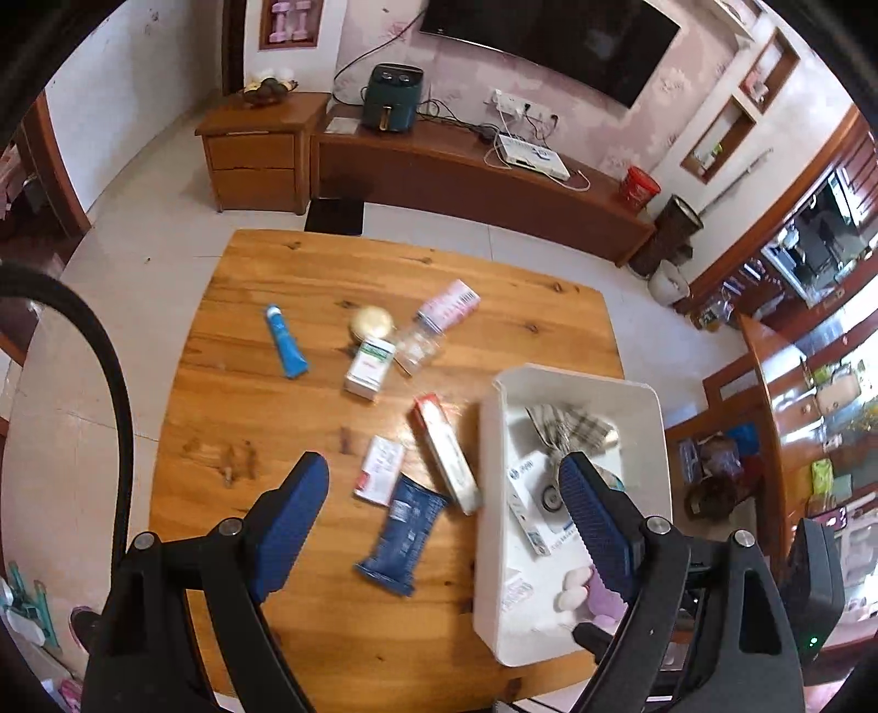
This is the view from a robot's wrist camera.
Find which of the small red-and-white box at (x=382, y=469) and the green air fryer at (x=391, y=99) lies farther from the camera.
The green air fryer.
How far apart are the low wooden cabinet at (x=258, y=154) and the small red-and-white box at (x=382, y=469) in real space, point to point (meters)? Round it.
About 1.35m.
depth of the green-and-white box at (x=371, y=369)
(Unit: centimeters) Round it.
About 36cm.
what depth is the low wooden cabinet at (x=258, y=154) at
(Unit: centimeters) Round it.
About 101cm.
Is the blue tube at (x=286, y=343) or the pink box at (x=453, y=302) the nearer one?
The blue tube.
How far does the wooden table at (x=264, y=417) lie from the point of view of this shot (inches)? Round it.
About 13in.
